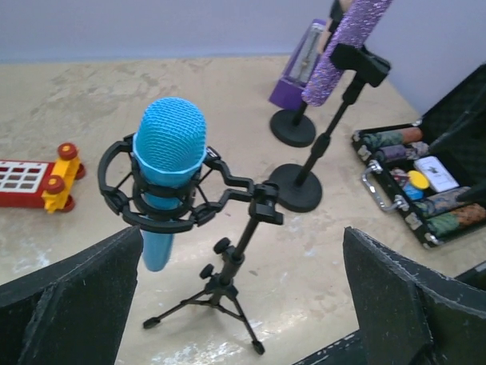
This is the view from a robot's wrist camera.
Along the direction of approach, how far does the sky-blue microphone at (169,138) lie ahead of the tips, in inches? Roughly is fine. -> 3
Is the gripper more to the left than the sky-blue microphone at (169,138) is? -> No
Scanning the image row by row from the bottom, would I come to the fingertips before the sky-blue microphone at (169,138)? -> Yes
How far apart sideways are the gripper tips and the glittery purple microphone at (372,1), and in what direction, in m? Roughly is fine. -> 0.14 to the right
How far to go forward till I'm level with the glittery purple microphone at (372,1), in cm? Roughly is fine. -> 34
